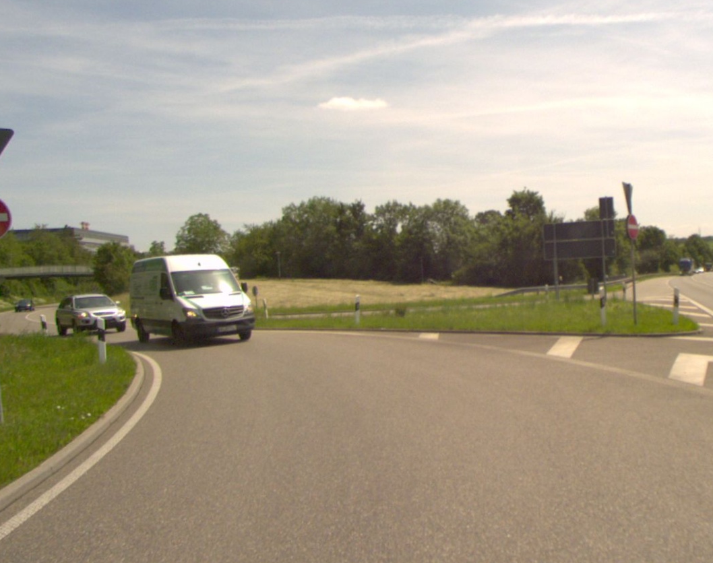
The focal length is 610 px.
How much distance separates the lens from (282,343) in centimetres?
1747

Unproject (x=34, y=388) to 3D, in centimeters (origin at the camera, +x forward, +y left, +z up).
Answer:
(1129, 503, -176)

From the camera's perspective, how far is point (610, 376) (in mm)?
8886

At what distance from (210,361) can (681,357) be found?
1021 cm

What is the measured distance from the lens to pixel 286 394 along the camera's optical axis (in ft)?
32.2

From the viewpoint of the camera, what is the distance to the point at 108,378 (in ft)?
38.8

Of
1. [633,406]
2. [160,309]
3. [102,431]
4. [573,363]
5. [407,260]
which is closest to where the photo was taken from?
[633,406]

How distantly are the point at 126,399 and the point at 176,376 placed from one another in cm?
266

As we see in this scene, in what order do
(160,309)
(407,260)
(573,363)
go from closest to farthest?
1. (573,363)
2. (160,309)
3. (407,260)

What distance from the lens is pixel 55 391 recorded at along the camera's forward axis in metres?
11.1

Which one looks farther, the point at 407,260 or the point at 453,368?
the point at 407,260

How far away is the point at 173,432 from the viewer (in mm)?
7975

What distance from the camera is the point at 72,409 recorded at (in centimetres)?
924

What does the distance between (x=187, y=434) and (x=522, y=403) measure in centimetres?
407

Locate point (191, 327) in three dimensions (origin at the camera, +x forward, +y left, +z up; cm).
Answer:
(1711, 402, -121)

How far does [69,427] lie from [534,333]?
393 inches

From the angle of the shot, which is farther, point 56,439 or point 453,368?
point 453,368

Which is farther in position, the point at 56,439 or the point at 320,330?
the point at 320,330

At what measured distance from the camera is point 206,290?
60.6 feet

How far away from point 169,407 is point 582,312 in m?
14.3

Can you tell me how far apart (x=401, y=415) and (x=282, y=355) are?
767 cm

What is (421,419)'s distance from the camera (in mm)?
7313

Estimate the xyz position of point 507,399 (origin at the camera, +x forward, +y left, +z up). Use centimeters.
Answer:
(803, -208, -159)
